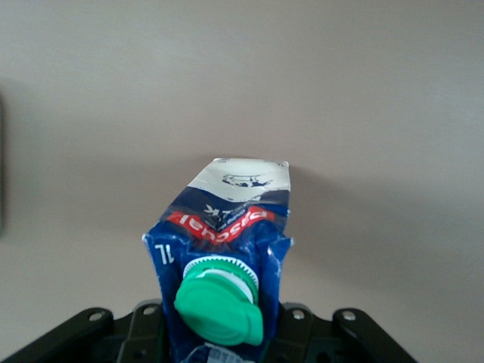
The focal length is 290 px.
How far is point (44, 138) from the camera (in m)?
0.361
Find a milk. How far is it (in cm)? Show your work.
Position in the image: (224, 242)
Edges: (151, 260), (283, 260)
Size in the image = 283 - 151 = 132 px
Actual size ≈ 5.4 cm
Depth = focal length * actual size / size in the image = 290 * 5.4 / 132 = 11.9 cm
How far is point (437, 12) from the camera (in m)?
0.280
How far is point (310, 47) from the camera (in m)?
0.300
